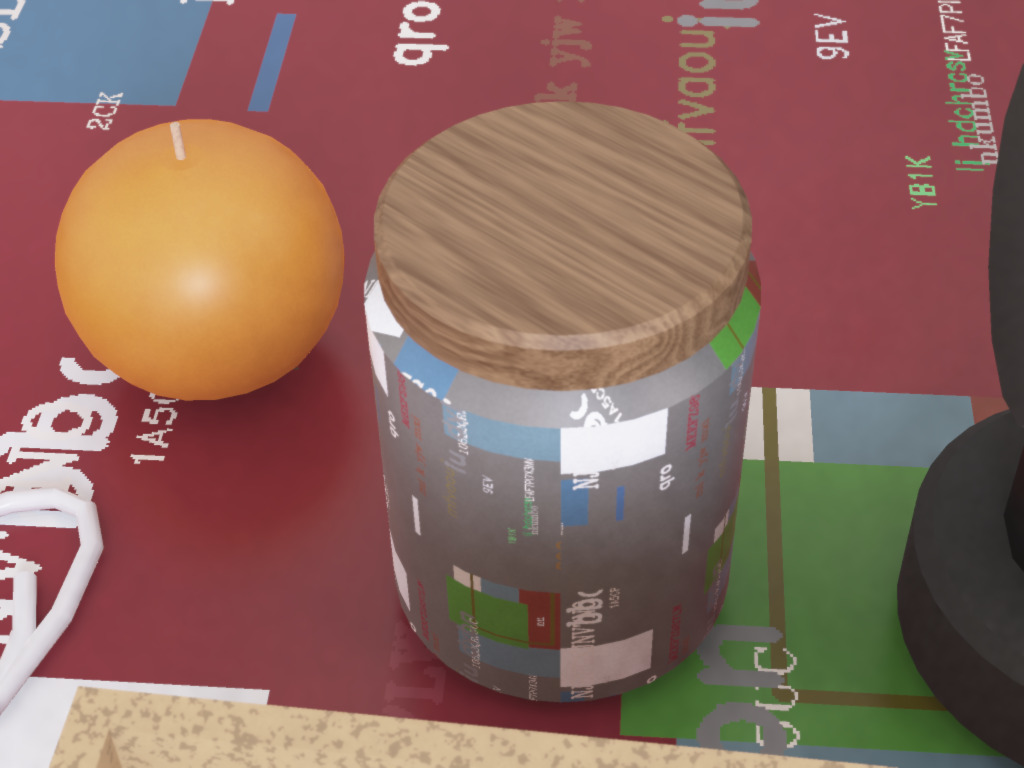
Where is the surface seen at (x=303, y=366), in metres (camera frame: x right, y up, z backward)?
(-0.059, 0.005, -0.487)

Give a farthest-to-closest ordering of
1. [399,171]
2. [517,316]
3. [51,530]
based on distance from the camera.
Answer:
[51,530] > [399,171] > [517,316]

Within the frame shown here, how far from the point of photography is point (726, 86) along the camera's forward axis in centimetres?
57.6

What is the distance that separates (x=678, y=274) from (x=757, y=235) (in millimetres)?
196

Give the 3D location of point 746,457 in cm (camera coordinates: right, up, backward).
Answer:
(6.3, -2.0, -46.0)

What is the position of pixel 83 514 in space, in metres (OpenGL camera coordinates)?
(-0.111, -0.034, -0.443)

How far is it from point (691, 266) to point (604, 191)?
2.8 centimetres

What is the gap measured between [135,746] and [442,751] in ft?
0.159

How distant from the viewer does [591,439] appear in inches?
13.19

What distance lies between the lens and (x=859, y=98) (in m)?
0.570

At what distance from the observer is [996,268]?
1.181ft

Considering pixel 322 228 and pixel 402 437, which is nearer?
pixel 402 437

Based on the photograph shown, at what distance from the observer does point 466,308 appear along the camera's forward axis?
0.327m

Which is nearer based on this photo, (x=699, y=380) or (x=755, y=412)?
(x=699, y=380)

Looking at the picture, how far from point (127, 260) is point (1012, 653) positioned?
231mm

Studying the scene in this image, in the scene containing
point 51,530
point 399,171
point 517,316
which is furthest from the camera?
point 51,530

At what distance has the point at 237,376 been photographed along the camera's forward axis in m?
0.448

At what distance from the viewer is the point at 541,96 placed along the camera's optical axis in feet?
1.882

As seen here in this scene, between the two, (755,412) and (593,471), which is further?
(755,412)

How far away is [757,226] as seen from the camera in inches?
20.69

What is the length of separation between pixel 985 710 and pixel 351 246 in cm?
23.7

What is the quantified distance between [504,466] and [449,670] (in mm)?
89

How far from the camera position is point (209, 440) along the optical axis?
0.468 m
